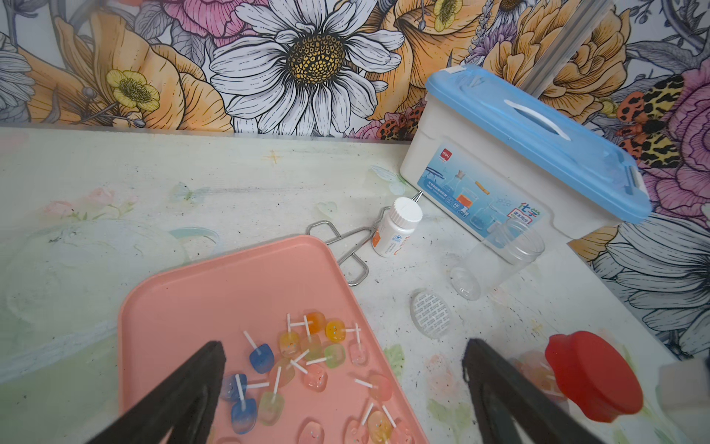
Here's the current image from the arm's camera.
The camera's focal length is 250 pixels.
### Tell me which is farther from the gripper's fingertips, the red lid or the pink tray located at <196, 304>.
the red lid

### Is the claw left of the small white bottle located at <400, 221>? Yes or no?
yes

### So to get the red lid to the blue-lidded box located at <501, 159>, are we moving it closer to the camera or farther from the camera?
farther

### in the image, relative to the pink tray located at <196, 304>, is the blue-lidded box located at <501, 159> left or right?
right

